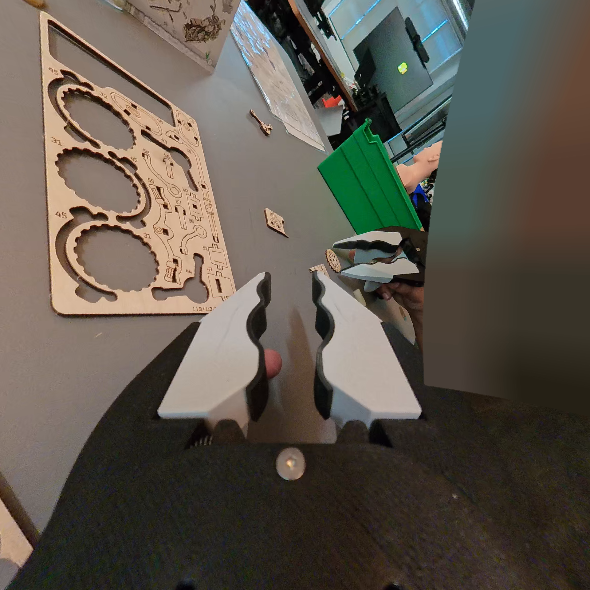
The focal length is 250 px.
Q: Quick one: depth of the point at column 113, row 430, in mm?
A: 59 mm
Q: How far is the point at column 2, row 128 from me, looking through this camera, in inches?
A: 3.9 in
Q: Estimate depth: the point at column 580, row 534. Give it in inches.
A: 5.5 in
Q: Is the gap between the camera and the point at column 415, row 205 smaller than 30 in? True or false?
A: false
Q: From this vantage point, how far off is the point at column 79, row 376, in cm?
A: 9.0 cm
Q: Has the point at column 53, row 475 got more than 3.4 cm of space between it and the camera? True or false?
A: true
